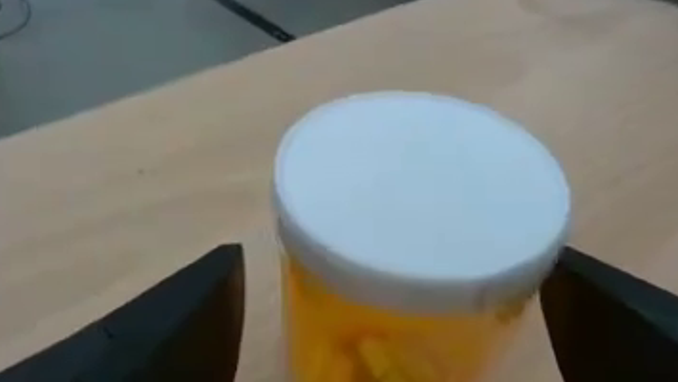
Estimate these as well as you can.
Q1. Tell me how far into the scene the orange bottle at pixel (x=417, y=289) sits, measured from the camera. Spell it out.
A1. Eight centimetres.

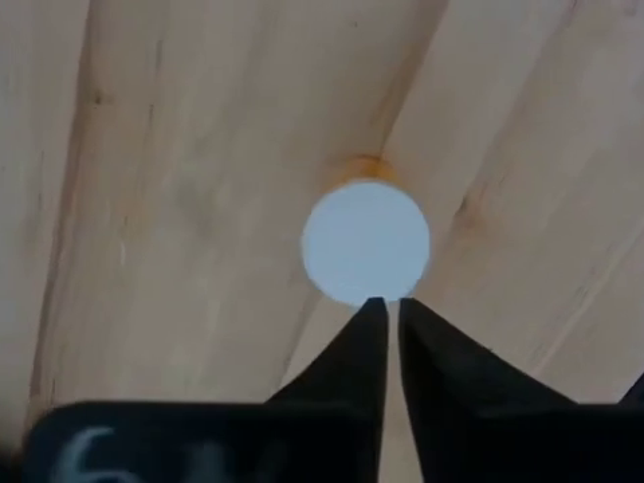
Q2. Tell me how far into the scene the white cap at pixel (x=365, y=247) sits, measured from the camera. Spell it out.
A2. Fifteen centimetres.

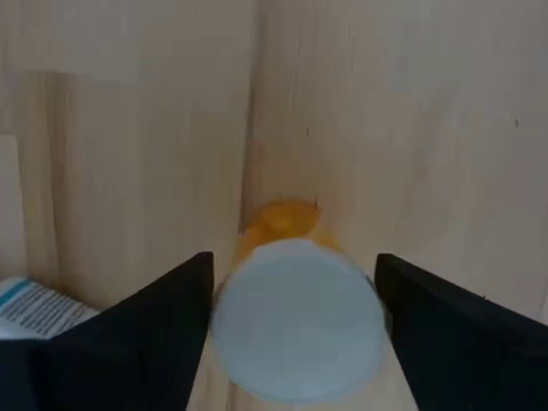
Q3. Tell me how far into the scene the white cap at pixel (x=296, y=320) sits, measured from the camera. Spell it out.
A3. Nine centimetres.

